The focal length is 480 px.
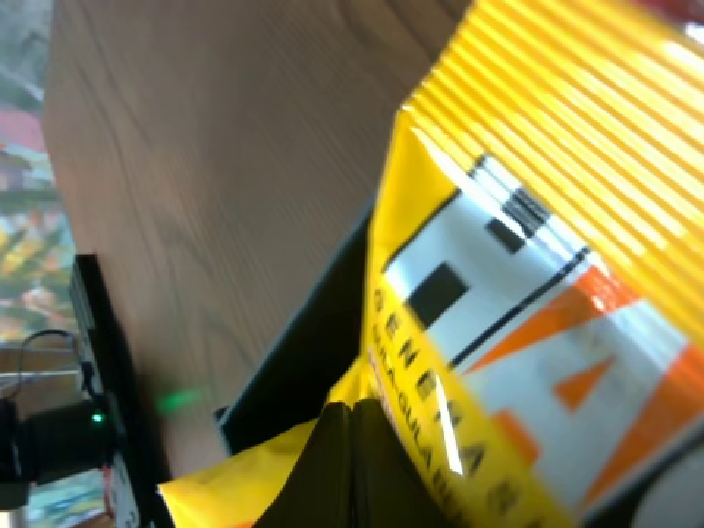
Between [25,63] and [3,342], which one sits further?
[3,342]

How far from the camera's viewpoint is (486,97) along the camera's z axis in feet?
0.230

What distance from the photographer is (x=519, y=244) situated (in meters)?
0.066

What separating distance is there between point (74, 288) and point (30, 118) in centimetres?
67.2

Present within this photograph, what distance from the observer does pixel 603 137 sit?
0.061 meters

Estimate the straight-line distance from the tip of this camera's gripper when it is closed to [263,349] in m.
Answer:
0.192

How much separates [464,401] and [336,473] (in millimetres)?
21

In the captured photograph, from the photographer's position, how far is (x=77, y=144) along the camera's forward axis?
57.7 cm

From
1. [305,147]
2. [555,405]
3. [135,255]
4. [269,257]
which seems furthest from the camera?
[135,255]

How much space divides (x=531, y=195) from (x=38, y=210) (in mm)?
1383

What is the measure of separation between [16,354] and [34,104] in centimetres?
87.6

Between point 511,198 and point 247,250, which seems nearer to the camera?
point 511,198

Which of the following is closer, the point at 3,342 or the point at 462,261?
the point at 462,261

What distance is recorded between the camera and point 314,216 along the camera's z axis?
0.777ft

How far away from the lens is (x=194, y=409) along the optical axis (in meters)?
0.357

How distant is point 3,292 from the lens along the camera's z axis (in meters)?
1.328

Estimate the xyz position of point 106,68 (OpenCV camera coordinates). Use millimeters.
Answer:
(-248, -198, 473)

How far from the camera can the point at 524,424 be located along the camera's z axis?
2.44 inches

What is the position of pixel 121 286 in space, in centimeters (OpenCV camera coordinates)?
(-23.1, 2.3, 47.2)

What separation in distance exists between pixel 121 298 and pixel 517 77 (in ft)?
1.586

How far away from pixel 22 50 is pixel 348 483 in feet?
3.691

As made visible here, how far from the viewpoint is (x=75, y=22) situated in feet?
1.823

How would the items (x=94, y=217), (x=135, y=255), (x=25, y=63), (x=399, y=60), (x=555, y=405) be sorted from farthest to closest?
(x=25, y=63) → (x=94, y=217) → (x=135, y=255) → (x=399, y=60) → (x=555, y=405)

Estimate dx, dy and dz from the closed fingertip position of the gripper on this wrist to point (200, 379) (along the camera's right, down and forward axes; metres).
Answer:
(-0.109, 0.049, 0.250)

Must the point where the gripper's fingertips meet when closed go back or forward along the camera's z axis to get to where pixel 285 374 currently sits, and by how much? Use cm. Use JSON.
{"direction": "forward", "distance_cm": 3.4}

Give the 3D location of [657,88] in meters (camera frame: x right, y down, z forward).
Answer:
(0.037, -0.021, 0.057)

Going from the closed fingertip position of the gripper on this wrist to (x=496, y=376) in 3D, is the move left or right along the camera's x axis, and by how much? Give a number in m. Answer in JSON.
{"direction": "right", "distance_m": 0.021}
